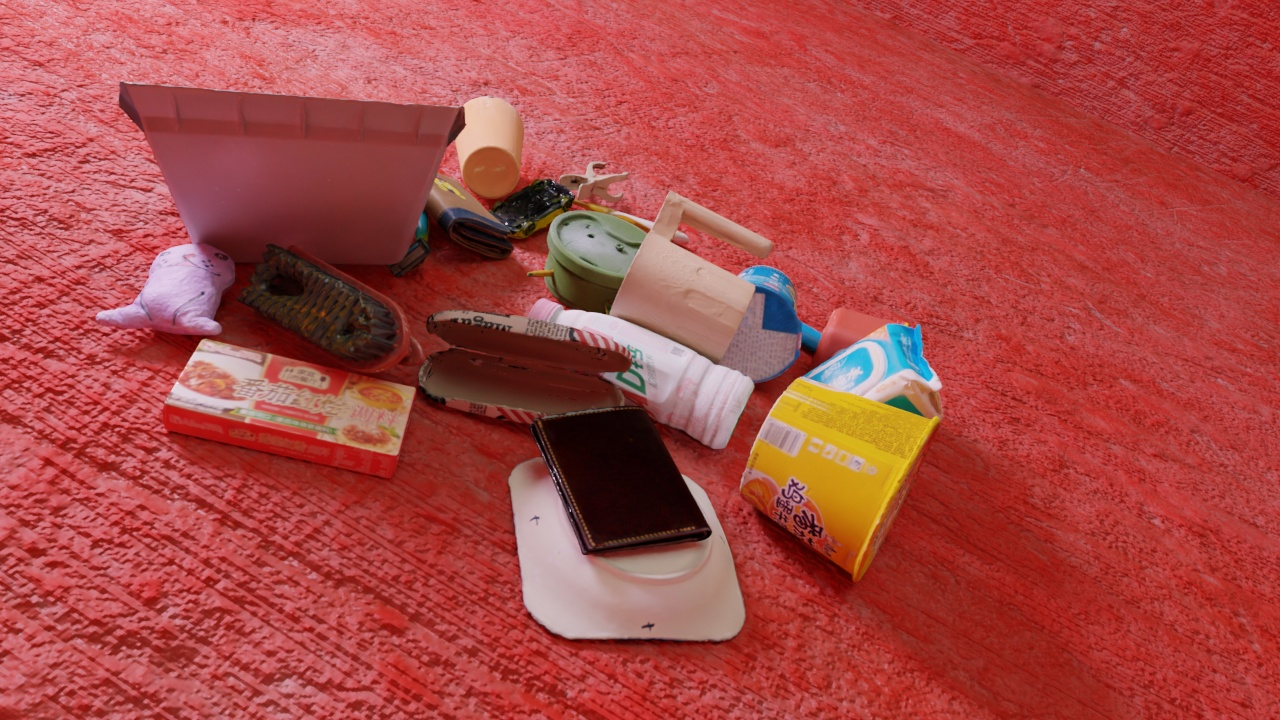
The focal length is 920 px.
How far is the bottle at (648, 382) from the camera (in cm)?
77.5
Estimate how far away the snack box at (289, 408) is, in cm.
63.9
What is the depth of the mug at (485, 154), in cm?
97.0
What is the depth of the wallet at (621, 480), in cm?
64.6
